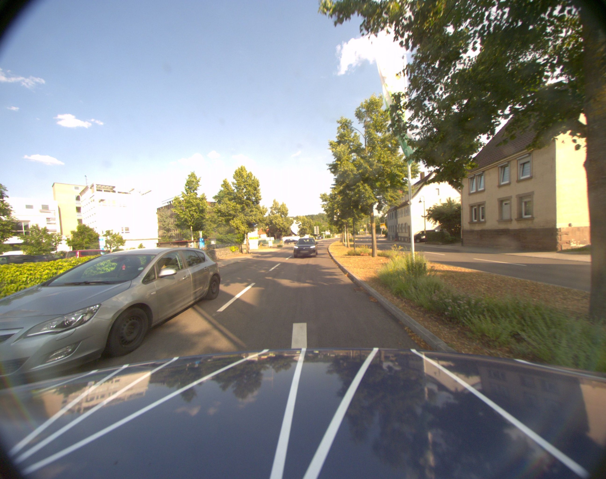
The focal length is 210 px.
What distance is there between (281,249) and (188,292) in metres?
27.5

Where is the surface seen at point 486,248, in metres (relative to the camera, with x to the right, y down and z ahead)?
(16.42, 0.56, 19.14)

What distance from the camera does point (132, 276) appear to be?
176 inches

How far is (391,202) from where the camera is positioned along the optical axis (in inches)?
542

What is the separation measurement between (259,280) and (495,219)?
20.5 meters

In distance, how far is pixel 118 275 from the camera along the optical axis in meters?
3.83

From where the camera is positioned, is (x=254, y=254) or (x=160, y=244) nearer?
(x=254, y=254)

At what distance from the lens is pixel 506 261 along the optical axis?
12.3 meters

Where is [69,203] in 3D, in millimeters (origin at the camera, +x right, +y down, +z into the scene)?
(-67486, -10907, 61136)

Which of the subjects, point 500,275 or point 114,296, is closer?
point 114,296

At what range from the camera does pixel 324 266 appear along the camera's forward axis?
494 inches

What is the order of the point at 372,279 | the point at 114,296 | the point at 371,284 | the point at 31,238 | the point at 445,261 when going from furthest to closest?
the point at 31,238 → the point at 445,261 → the point at 372,279 → the point at 371,284 → the point at 114,296

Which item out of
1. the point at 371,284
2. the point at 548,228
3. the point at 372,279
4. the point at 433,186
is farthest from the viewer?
the point at 548,228

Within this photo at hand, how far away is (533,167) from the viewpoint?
14.5 meters

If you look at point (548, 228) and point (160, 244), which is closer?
point (548, 228)

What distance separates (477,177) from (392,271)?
19026mm

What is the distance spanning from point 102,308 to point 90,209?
7792cm

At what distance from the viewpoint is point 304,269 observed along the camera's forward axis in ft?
38.8

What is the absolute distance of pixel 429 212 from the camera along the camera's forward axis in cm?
2983

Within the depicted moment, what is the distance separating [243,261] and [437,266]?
1285cm

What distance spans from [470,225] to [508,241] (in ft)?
15.0

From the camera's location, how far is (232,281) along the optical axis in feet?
29.2

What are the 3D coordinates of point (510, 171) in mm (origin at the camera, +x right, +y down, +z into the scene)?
(15868, -5362, 16323)
